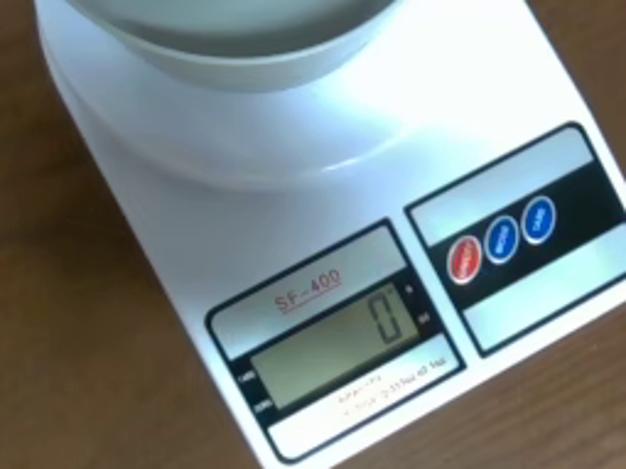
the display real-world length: 5.1 cm.
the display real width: 1.9 cm.
